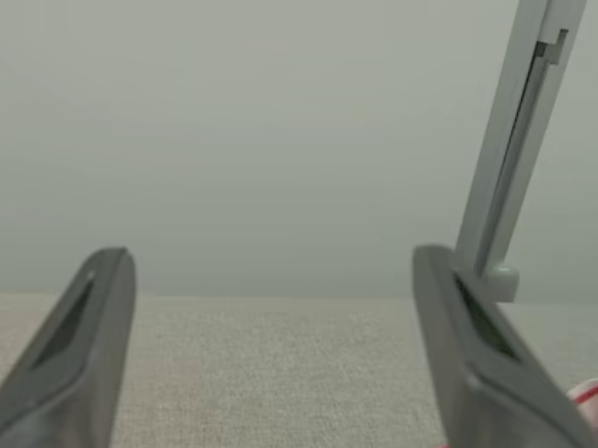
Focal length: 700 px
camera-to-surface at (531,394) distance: 7.7 cm
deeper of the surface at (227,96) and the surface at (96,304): The surface at (227,96)
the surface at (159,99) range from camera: 64.5 cm
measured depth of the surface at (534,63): 69.6 cm
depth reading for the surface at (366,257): 75.6 cm
